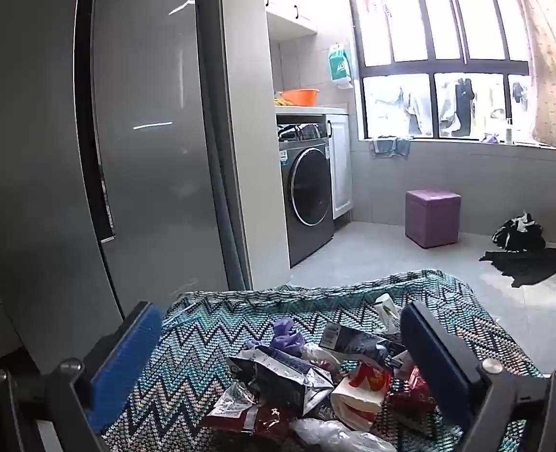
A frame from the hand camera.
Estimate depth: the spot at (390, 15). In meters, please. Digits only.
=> 1.86
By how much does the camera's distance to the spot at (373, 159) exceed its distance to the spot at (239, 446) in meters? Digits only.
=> 2.00
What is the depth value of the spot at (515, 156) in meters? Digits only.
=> 1.57
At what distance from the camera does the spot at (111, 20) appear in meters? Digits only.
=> 0.71
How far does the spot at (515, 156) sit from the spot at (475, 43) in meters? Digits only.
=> 0.91
